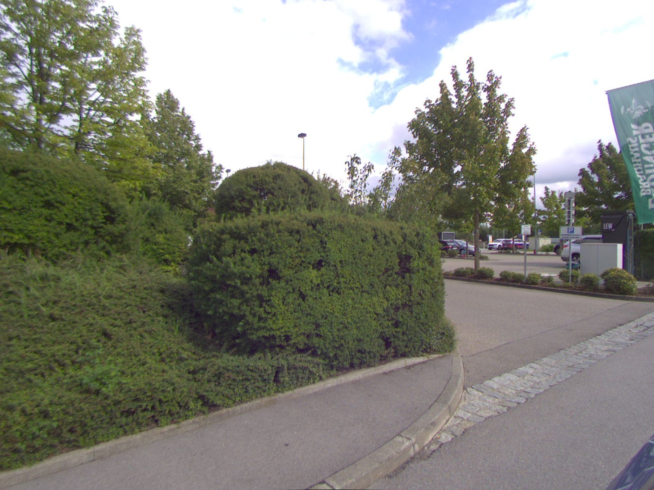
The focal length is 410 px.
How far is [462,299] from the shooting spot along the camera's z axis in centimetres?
987

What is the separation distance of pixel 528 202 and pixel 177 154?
3461 centimetres

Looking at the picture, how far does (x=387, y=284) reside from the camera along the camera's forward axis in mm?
4289

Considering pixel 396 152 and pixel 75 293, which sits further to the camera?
pixel 396 152

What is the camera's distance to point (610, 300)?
32.2 ft

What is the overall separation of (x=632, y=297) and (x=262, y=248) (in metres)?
11.0

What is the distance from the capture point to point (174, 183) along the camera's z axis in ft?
66.9

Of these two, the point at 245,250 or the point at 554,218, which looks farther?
the point at 554,218

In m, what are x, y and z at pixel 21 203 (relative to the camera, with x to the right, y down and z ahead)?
(-2.87, -0.37, 3.88)

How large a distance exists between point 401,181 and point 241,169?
227 centimetres

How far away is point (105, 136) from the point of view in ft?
39.2

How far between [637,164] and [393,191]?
11365mm

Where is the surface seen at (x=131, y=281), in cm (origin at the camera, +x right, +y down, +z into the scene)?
(-183, 32, 384)

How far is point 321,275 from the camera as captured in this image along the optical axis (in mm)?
3674

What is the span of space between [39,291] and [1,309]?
0.27 meters

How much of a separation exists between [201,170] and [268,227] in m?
20.0

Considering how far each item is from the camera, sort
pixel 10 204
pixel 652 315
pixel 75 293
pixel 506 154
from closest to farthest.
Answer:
pixel 75 293, pixel 10 204, pixel 652 315, pixel 506 154

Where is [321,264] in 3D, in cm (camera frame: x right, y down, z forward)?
(-5, 18, 381)

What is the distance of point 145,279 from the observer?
3.93 m

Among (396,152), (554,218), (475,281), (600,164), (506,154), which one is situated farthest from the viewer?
(554,218)

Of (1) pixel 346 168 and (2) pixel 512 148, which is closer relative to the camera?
(1) pixel 346 168

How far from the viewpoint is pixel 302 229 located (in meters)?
3.67

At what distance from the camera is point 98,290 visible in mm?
3510
